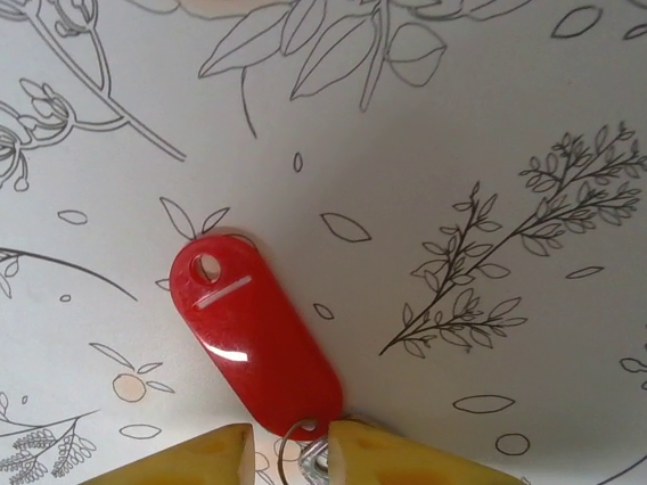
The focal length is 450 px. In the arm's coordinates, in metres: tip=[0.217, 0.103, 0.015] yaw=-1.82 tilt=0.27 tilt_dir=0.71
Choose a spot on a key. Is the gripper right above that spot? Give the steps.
Key: pixel (254, 336)
Where the gripper would land: (296, 427)
Error right in the image ≈ -0.009 m
Error up in the image ≈ 0.022 m
Image right, in the arm's axes = (cos(yaw), sin(yaw)) = (cos(-1.82), sin(-1.82)) = (-0.247, -0.969)
Image up, in the arm's axes = (-sin(yaw), cos(yaw)) = (0.969, -0.247)
Move = error right × image right + error up × image up = -0.009 × (-0.247, -0.969) + 0.022 × (0.969, -0.247) = (0.024, 0.003) m
Goal = tip + move = (0.217, 0.103) + (0.024, 0.003) = (0.241, 0.106) m
Distance to move = √(0.024² + 0.003²) = 0.024 m
Lined up (within 0.02 m)? 0.024 ≥ 0.02, so no
